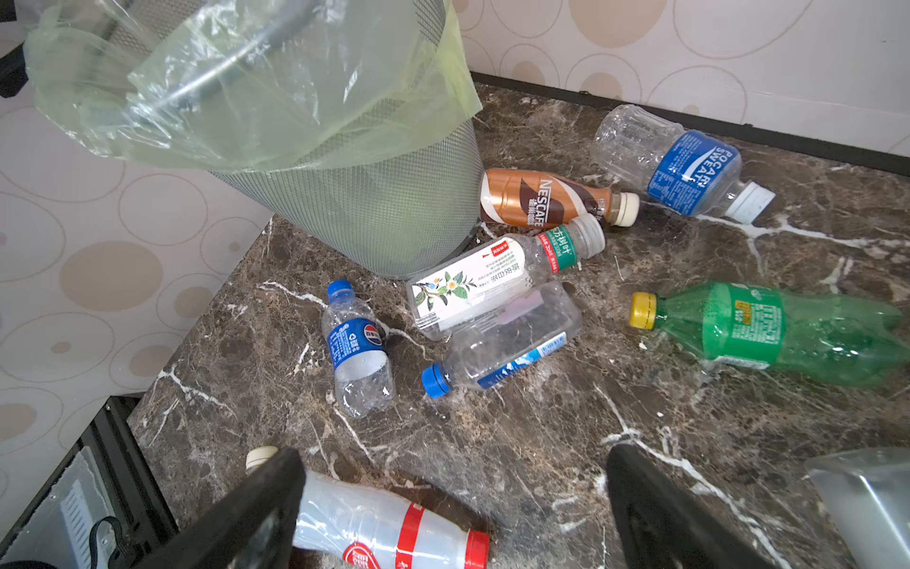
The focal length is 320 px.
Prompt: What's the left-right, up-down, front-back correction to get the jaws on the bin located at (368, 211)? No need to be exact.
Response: I'd say 0.07m left, 0.01m up and 0.21m forward.

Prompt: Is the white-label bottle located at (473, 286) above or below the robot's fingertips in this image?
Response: In the image, the white-label bottle located at (473, 286) is above the robot's fingertips.

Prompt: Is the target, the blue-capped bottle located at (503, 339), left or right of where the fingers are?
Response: My answer: right.

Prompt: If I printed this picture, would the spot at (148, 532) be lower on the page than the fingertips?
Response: Yes.

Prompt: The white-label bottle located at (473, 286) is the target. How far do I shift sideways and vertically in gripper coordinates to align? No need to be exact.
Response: The gripper should go 0.02m right and 0.06m down.

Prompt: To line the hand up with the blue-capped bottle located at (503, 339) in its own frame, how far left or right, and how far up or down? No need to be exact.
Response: You'd move 0.05m right and 0.09m down.

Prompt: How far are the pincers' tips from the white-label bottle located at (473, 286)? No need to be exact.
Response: 0.22m.

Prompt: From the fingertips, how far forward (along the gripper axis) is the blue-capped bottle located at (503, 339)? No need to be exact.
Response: Estimated 0.18m.

